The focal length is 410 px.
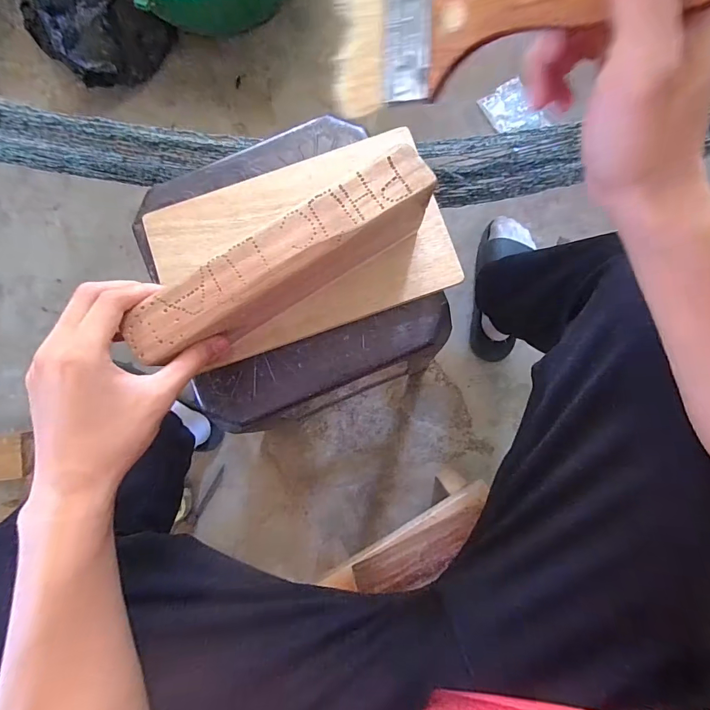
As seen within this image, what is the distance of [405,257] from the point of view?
372 mm

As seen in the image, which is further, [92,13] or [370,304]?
[92,13]

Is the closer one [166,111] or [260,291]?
[260,291]

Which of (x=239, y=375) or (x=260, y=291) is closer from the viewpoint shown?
(x=260, y=291)

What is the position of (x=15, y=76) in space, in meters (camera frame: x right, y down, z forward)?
(-0.779, -0.638, 0.882)

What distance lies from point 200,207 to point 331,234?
17.6 centimetres

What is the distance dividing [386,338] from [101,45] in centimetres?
98.1

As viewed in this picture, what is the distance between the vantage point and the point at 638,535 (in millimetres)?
310

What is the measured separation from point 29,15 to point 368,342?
3.612 feet

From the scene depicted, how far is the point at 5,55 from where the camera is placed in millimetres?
860

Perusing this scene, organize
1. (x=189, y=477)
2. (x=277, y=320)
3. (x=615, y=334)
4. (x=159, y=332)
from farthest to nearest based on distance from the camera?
1. (x=189, y=477)
2. (x=277, y=320)
3. (x=615, y=334)
4. (x=159, y=332)

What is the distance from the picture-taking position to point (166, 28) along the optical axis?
2.885 ft

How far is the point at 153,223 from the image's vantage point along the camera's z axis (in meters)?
0.374

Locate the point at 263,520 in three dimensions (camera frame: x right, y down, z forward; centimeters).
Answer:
(-18.2, 32.5, 81.9)

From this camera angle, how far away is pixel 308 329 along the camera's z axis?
37.4 centimetres

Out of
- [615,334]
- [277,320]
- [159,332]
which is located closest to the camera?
[159,332]

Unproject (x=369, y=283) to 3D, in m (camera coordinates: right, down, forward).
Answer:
(0.013, -0.067, 0.370)

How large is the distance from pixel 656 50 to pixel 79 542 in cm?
37.5

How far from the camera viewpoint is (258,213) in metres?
0.376

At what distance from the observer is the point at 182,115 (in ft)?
2.879

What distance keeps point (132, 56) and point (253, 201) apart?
2.652 feet

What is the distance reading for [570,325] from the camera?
377 millimetres

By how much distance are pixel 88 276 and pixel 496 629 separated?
98.1cm
